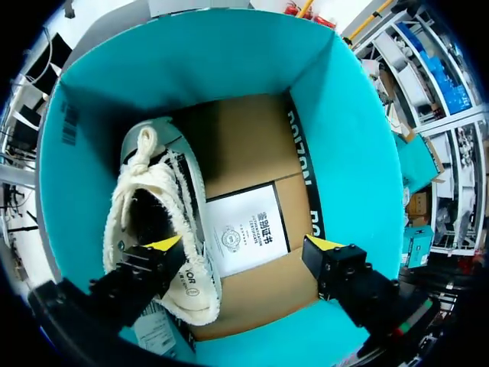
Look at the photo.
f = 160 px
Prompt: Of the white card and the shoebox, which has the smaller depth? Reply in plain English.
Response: Of the white card and the shoebox, the lower depth value goes to the shoebox.

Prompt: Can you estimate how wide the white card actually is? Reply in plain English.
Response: To fit around the white card, the fingers should spread 4.0 inches.

